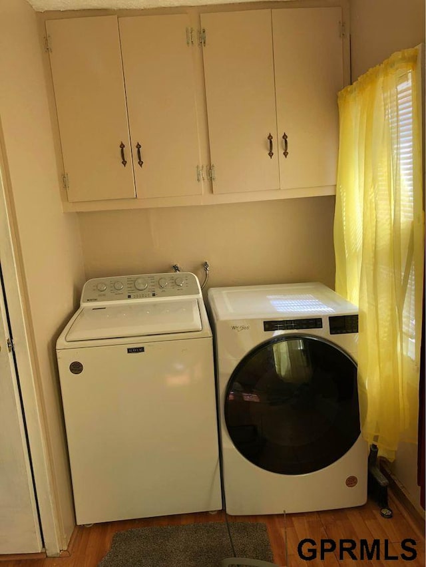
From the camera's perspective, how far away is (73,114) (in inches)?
84.4

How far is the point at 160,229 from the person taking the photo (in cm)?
253

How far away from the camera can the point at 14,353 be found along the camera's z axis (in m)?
1.72

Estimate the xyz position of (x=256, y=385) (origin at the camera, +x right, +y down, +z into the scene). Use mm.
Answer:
(185, 433, 1943)

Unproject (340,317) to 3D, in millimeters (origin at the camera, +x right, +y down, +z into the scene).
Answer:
(537, 144, 1930)

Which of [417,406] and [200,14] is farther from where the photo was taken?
[200,14]

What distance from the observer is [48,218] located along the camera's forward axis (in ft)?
6.63

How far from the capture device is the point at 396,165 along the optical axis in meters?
1.60

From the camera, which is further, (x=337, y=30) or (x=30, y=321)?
(x=337, y=30)

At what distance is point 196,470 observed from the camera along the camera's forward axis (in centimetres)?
203

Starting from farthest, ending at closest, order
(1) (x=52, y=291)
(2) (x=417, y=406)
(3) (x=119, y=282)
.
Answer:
1. (3) (x=119, y=282)
2. (1) (x=52, y=291)
3. (2) (x=417, y=406)

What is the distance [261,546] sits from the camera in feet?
6.23

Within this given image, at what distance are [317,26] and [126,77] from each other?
928mm

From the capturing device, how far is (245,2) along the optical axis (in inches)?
83.9

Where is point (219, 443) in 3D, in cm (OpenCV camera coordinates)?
(3, 71, 204)

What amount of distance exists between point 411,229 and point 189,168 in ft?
3.57

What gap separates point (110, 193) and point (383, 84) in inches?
50.4

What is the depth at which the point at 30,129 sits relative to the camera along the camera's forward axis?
1883 millimetres

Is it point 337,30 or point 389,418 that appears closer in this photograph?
point 389,418

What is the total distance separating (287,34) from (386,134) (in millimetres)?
843

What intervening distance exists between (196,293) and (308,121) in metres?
1.02

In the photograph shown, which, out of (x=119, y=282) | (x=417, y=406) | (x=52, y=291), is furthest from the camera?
(x=119, y=282)

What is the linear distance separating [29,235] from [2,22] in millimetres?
777
